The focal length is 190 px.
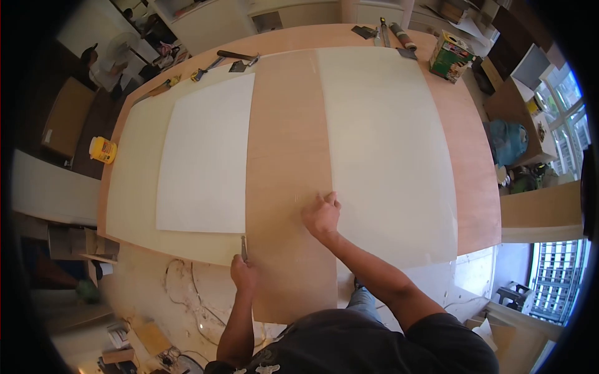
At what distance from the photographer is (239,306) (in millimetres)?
428

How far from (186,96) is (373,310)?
4.304 ft

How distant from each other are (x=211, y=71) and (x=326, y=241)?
0.986 m

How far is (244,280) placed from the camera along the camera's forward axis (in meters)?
0.478

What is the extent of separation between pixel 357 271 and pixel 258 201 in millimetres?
368

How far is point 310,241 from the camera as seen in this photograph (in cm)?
54.8

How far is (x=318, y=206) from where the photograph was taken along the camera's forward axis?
48.2 cm

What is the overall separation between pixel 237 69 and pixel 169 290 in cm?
194.6

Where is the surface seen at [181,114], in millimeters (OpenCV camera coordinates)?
(-586, -371, 722)

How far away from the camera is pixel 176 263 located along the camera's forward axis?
1.334 meters

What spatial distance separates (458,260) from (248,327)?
162.4 centimetres

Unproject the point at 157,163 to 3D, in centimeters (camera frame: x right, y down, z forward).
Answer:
(-67.7, -13.4, 68.4)

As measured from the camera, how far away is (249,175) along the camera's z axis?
621mm

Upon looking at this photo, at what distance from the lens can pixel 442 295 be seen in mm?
1129

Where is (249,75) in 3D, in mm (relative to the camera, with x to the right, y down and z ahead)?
(-243, -523, 719)

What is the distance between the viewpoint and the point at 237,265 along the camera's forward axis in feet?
1.664

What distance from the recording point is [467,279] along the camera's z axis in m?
1.142

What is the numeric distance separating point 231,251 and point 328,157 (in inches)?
16.90
